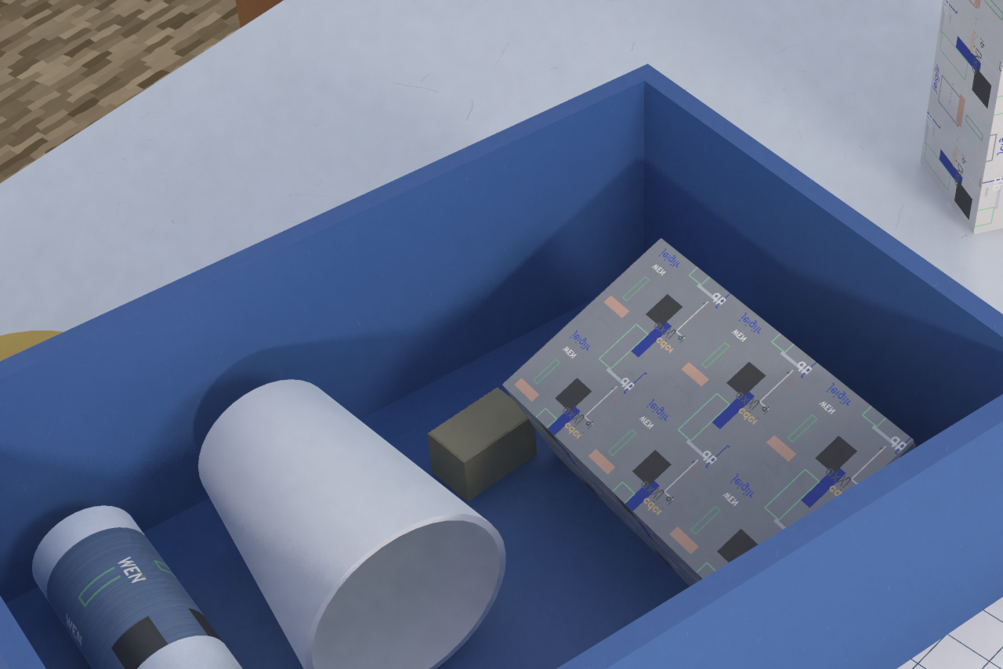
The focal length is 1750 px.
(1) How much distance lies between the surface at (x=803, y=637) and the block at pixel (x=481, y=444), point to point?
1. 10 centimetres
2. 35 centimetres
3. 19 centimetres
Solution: 3.
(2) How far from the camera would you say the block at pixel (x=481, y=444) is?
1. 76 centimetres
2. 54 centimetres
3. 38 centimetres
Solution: 1.
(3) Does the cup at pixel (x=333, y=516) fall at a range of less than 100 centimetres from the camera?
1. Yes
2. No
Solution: 1.
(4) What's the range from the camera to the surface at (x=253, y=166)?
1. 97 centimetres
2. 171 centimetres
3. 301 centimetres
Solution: 1.
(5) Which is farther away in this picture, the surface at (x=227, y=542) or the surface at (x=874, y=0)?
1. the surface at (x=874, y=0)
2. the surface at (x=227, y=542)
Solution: 1.
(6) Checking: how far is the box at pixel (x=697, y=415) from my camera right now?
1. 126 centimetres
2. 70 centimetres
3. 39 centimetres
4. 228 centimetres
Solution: 2.
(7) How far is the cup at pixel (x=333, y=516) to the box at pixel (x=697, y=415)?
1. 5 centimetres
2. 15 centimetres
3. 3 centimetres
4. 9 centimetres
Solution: 2.
